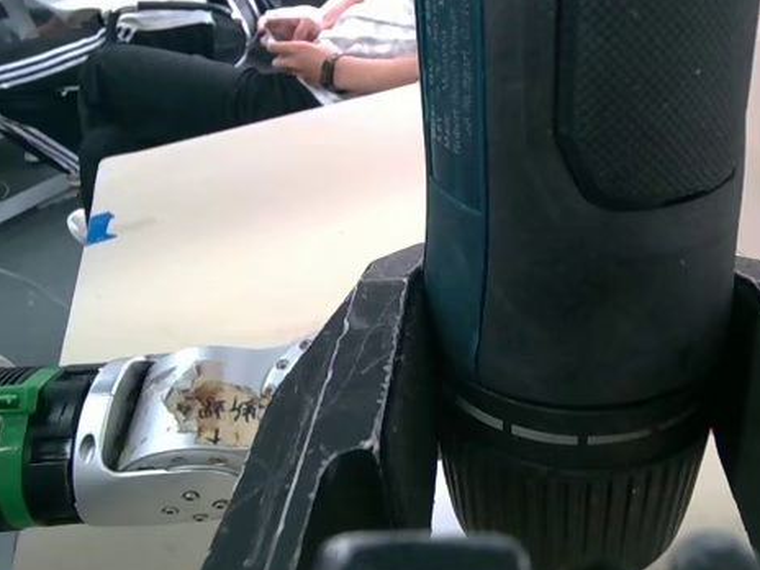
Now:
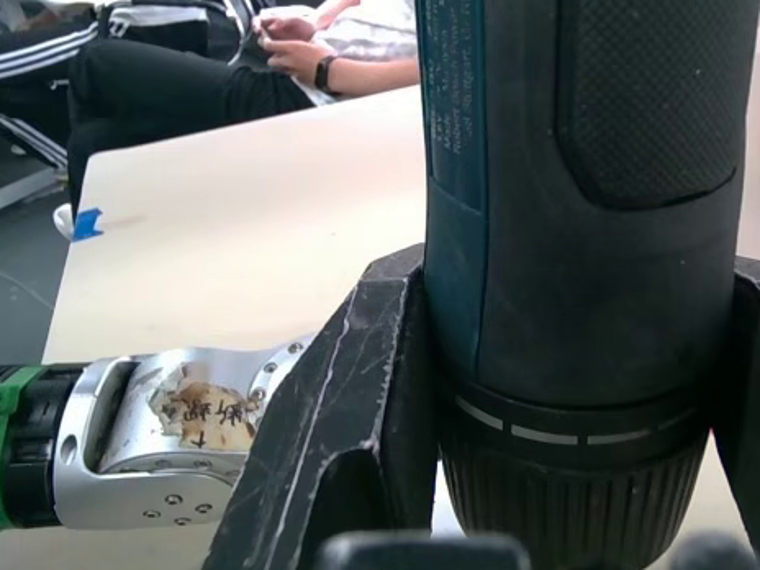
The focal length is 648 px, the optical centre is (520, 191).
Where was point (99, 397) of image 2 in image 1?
[115, 396]
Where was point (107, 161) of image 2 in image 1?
[117, 165]
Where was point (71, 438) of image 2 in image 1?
[89, 437]
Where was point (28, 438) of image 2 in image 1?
[47, 437]
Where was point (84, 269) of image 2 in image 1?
[98, 272]
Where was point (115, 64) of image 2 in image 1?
[124, 69]
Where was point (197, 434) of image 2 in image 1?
[212, 431]
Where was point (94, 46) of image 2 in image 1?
[102, 52]
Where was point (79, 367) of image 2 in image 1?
[95, 368]
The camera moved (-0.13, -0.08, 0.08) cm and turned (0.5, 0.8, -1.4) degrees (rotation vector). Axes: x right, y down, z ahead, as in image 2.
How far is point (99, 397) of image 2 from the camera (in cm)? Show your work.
Match in image 1: (115, 396)
Lens distortion: small
Without the rotation = (115, 396) rotated by (-0.5, -0.8, 1.4) degrees = (96, 394)
Shift in x = 96 - 99 = -3 px, too small to triangulate
Estimated depth ≈ 21.9 cm
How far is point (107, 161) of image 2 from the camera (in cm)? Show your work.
Match in image 1: (117, 165)
Lens distortion: small
Without the rotation = (117, 165) rotated by (-0.5, -0.8, 1.4) degrees = (105, 160)
Shift in x = 105 - 107 = -2 px, too small to triangulate
Estimated depth ≈ 56.2 cm
